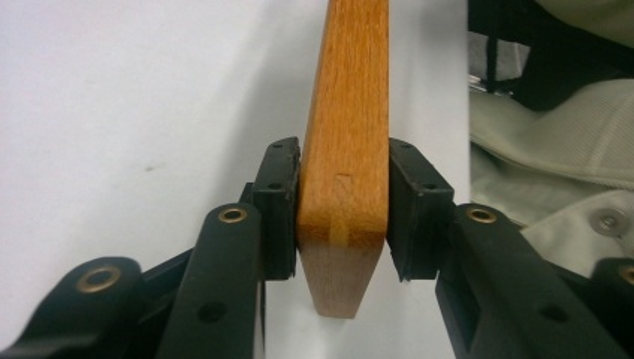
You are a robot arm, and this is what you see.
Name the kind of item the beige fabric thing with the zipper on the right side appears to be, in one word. Bag
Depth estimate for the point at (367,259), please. 3.5 inches
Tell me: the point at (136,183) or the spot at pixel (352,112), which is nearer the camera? The spot at pixel (352,112)
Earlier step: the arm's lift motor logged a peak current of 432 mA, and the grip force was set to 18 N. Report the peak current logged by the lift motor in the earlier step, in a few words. 432 mA
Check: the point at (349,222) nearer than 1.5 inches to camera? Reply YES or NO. NO
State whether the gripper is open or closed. The gripper is closed around an object.
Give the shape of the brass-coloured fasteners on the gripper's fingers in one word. Round
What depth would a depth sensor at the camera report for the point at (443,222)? 3.1 inches
